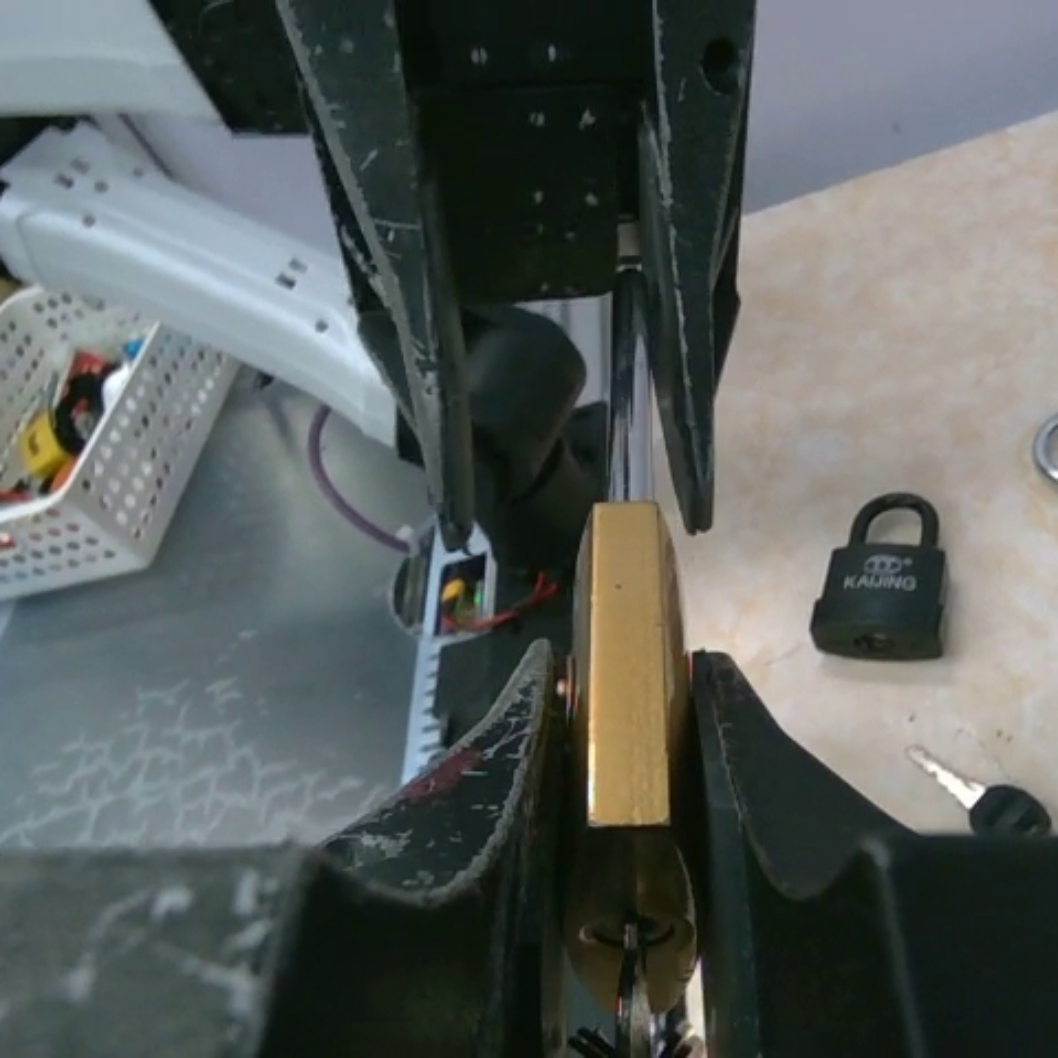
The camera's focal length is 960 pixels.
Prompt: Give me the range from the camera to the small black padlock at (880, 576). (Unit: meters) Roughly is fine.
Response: 0.42 meters.

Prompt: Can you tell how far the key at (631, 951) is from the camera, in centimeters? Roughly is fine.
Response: 10 centimeters.

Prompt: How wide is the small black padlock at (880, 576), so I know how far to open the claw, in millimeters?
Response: 51 millimeters.

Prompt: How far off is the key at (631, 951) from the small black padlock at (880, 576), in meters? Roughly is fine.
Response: 0.34 meters.

